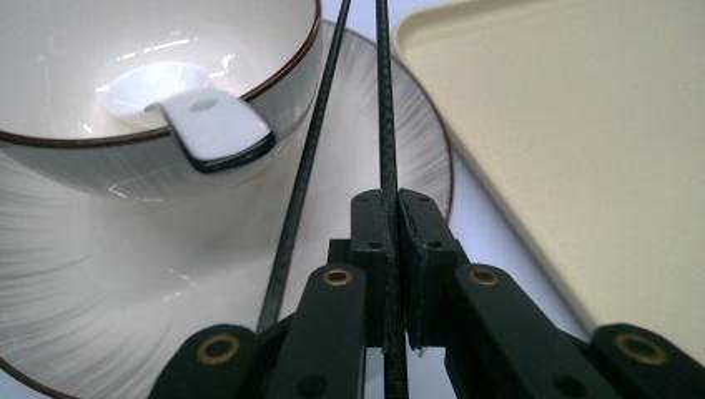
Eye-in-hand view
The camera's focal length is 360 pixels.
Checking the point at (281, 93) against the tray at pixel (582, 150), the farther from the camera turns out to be the tray at pixel (582, 150).
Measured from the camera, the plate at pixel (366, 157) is 17.0 cm away.
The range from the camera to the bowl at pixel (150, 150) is 9.1 cm.
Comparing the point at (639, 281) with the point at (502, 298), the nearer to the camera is the point at (502, 298).
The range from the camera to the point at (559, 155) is 18.4 cm.
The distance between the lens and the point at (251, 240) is 14.9 cm.
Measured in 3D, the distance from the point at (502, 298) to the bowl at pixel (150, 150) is 8.8 cm.
